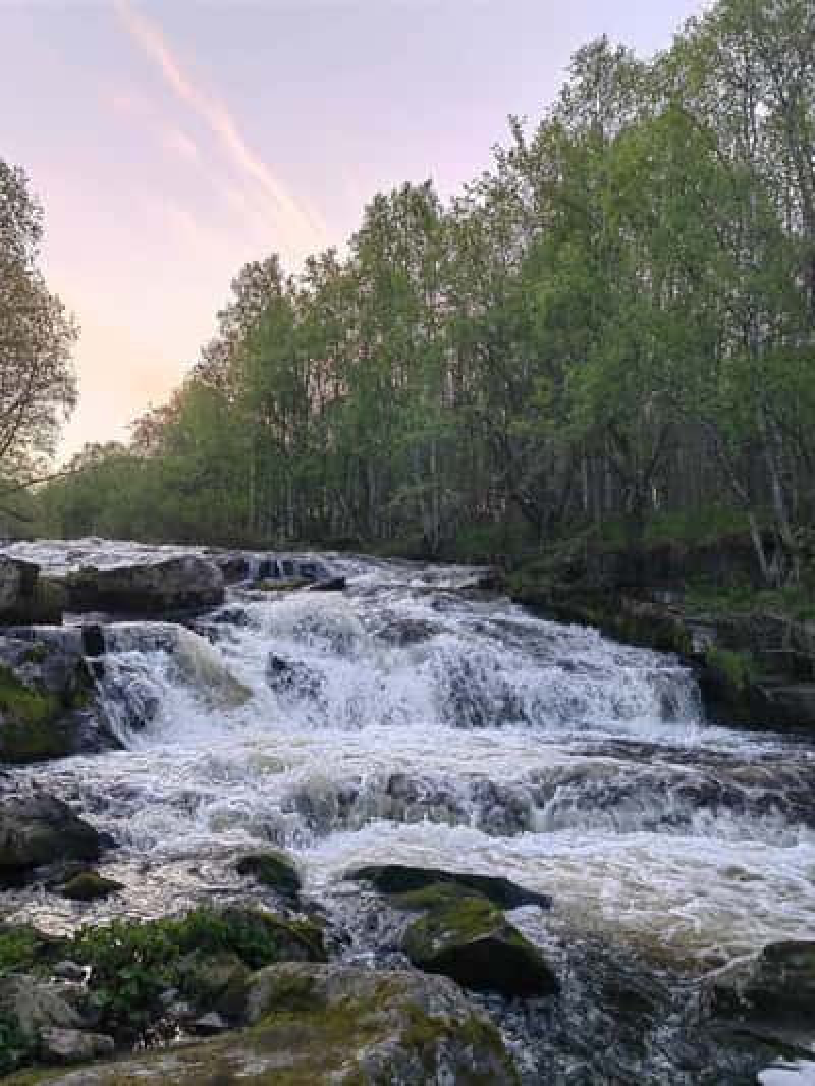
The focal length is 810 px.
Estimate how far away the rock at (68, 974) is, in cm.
590.2
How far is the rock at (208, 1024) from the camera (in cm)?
533.6
